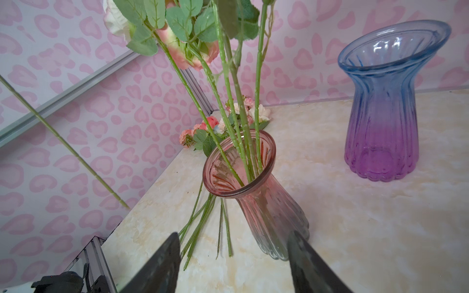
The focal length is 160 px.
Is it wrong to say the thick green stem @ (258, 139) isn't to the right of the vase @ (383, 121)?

No.

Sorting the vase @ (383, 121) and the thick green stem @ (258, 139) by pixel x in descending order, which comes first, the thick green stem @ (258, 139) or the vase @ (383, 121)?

The vase.

